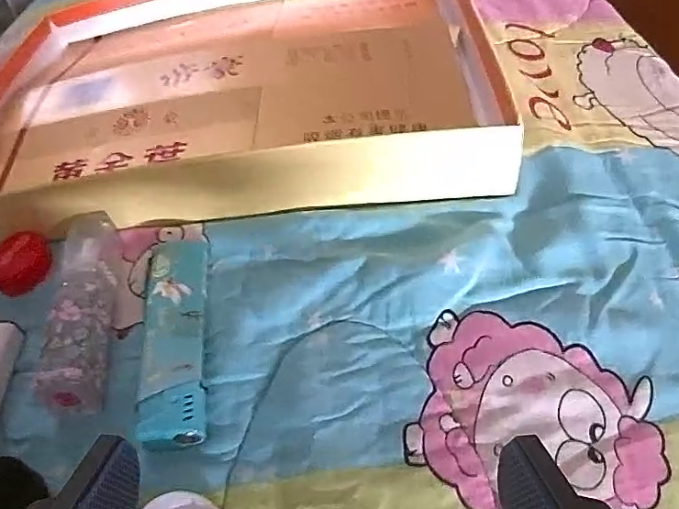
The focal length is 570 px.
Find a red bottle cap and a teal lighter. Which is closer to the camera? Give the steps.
Red bottle cap: pixel (19, 265), depth ~ 22.2 cm
Teal lighter: pixel (172, 393), depth ~ 17.2 cm
Depths: 17.2 < 22.2
Closer to the camera: teal lighter
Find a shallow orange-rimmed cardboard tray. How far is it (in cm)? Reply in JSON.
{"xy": [340, 75], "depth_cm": 27.6}
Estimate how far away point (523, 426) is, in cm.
15.6
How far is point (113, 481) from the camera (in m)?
0.10
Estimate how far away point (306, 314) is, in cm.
19.2
